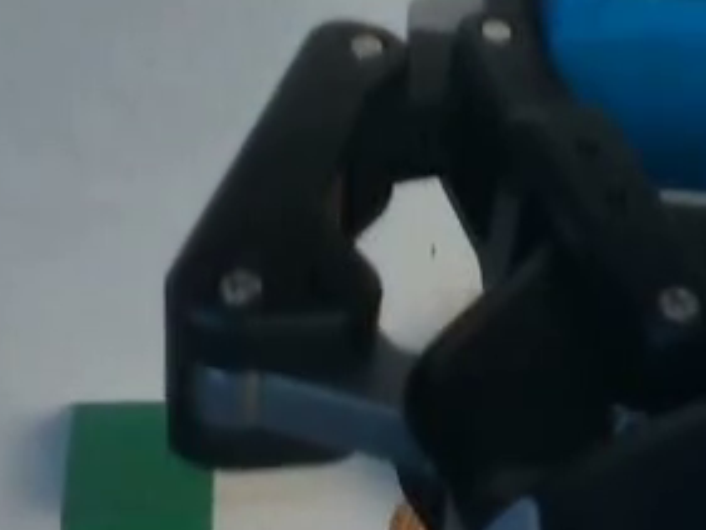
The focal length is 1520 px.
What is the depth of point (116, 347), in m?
0.523
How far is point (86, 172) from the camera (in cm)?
46.8
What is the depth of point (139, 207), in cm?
48.0
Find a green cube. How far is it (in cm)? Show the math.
Position in the image: (139, 508)
Edges: (64, 501), (212, 501)
Size in pixels = 212 - 64 = 148 px
Real size ≈ 4.8 cm
Depth = focal length * real size / size in pixels = 1520 * 4.8 / 148 = 49.3 cm
